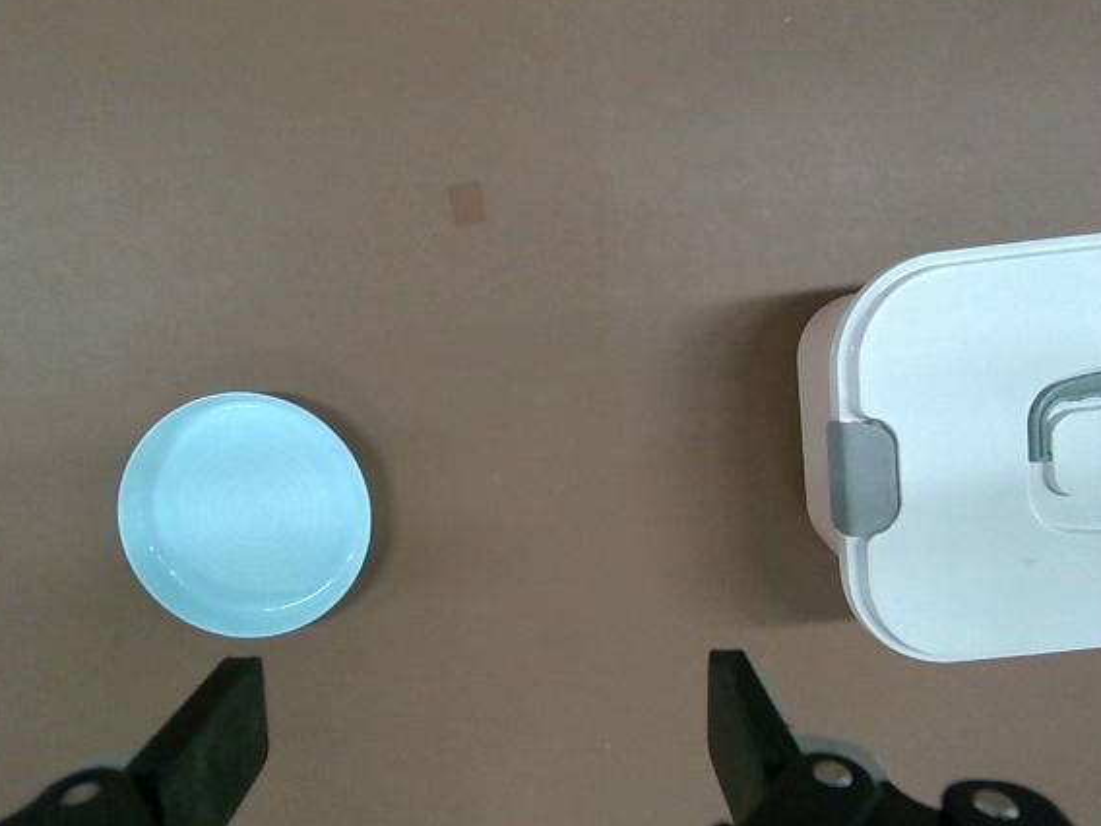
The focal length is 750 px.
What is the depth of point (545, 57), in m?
0.535
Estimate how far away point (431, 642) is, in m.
0.581
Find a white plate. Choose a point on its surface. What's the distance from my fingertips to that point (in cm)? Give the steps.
Where the fingertips would meet: at (492, 668), depth ≈ 16.4 cm
White plate: at (243, 493), depth ≈ 56.4 cm
Ahead = object depth − fingertip depth = 56.4 − 16.4 = 40.0 cm
Right of the fingertips ≈ -21.3 cm
Down from the fingertips ≈ 2.0 cm
Distance = √(ahead² + right² + down²) = √(40.0² + (-21.3)² + 2.0²) = 45.4 cm
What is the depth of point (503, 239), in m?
0.548
